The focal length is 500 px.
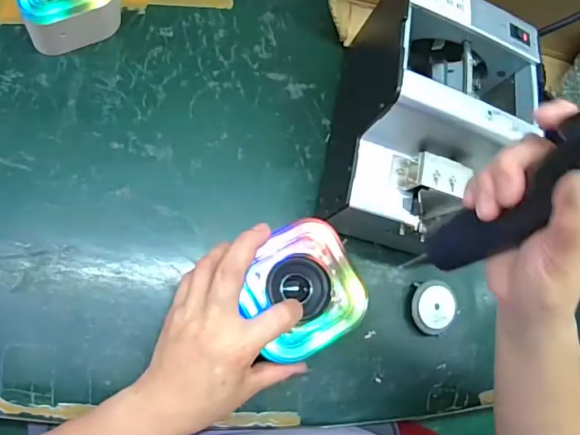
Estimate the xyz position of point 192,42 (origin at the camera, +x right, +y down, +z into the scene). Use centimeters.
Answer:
(-8.8, -16.4, 43.8)

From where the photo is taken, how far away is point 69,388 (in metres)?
0.347

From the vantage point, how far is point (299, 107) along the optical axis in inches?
17.82

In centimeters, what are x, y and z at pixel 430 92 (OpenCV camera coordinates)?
(9.5, -8.2, 31.5)

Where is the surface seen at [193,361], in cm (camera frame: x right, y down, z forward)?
(-6.1, 9.4, 30.8)

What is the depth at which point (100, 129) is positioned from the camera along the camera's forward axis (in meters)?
0.400

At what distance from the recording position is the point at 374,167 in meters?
0.365

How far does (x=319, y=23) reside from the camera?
47.5cm

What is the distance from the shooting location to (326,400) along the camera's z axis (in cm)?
40.3

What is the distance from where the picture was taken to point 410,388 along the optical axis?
0.422 m

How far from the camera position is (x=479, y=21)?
0.344 meters

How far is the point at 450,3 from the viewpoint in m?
0.337

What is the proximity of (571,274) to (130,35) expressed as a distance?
406mm
